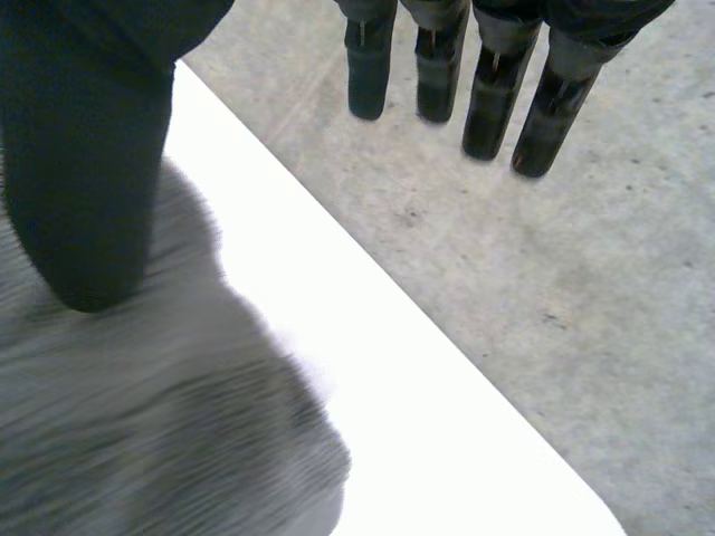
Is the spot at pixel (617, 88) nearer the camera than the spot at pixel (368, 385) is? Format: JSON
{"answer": false}
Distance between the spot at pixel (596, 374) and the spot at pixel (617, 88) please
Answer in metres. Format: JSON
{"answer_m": 0.313}
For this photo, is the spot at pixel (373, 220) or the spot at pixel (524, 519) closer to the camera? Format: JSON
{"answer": "spot at pixel (524, 519)"}
